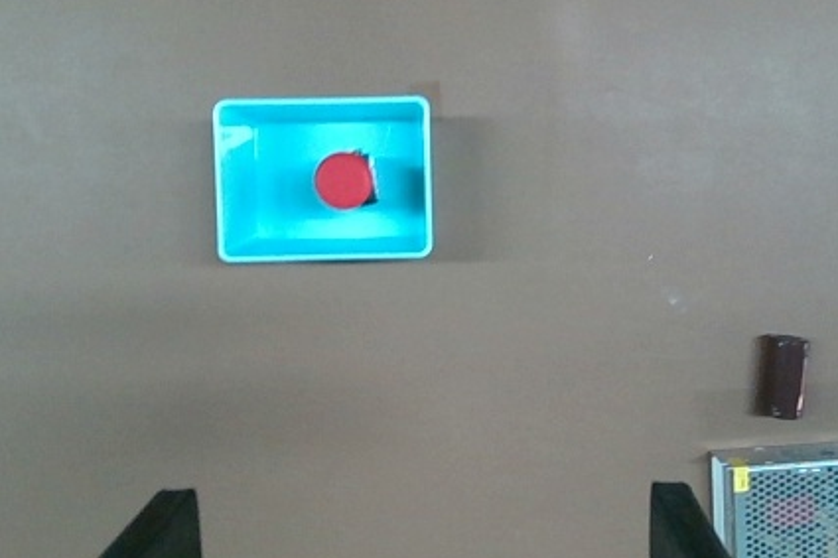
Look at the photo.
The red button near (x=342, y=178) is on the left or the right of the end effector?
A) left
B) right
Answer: A
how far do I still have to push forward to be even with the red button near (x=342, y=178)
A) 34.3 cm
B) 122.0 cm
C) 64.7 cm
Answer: A
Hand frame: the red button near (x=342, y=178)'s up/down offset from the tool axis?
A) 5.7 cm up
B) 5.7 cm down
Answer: A
